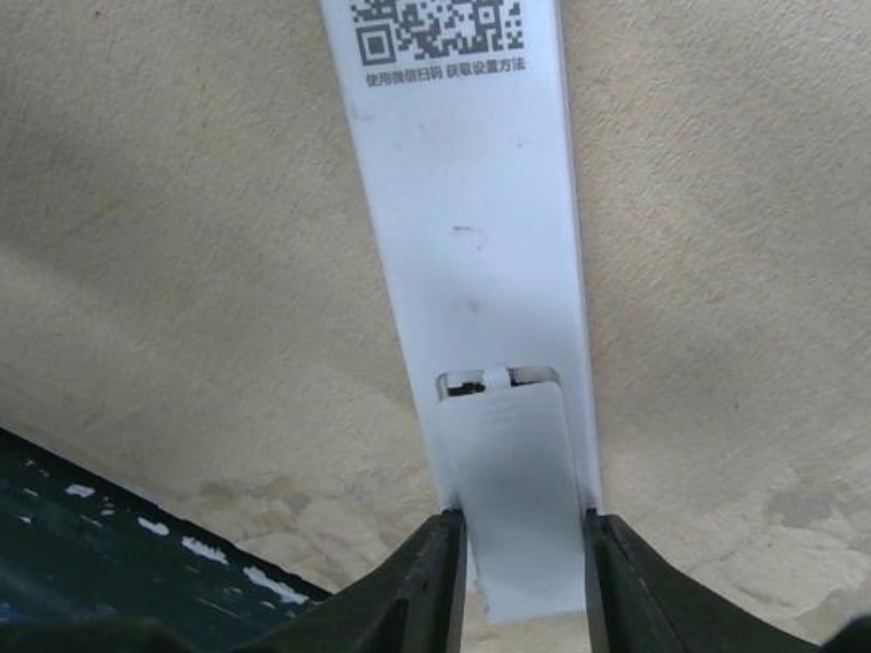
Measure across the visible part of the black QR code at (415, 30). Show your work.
True span: about 2.5 cm
Endpoints: (357, 30), (522, 30)
Span in pixels = 522 - 357 = 165 px
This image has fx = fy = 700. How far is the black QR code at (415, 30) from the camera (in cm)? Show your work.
Depth = focal length * true span / span in pixels = 700 * 2.5 / 165 = 10.6 cm
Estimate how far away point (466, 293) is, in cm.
12.6
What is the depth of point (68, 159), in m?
0.139
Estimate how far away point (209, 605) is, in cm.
20.3
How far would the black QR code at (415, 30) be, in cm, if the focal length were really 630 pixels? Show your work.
Depth = focal length * true span / span in pixels = 630 * 2.5 / 165 = 9.5 cm
